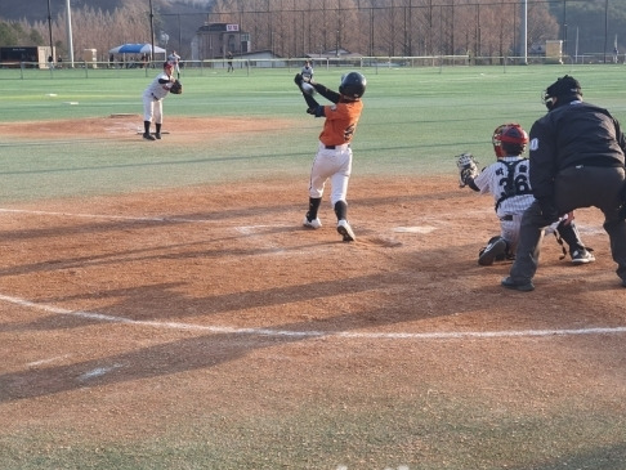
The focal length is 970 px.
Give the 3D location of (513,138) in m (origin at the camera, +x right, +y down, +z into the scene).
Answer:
(1.83, -0.88, 8.84)

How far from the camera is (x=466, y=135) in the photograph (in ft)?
69.5

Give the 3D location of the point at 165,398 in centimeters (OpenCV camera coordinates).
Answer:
(-85, 94, 561)

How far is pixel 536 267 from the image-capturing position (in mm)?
8076

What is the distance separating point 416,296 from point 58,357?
290 centimetres

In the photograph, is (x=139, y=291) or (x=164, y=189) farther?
(x=164, y=189)

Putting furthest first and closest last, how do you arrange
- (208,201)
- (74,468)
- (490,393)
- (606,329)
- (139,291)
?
(208,201) → (139,291) → (606,329) → (490,393) → (74,468)

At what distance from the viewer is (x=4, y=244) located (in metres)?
10.2

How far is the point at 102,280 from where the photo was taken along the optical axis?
28.2ft

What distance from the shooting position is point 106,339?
6810 millimetres

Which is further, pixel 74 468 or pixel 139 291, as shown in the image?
pixel 139 291

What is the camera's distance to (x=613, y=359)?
618cm

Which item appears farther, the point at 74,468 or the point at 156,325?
the point at 156,325

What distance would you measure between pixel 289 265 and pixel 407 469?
457 cm

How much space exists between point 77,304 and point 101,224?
3.64m

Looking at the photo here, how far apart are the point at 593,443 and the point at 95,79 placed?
5598 cm

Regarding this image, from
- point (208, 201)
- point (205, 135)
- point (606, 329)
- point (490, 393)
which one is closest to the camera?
point (490, 393)

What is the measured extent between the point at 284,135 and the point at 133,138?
3353 mm

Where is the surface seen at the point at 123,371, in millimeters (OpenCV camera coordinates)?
(-1190, 856, 6114)

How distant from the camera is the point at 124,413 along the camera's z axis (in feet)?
17.7

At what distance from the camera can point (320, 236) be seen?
1040 cm

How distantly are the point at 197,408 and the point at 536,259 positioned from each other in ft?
12.2

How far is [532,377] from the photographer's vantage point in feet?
19.2
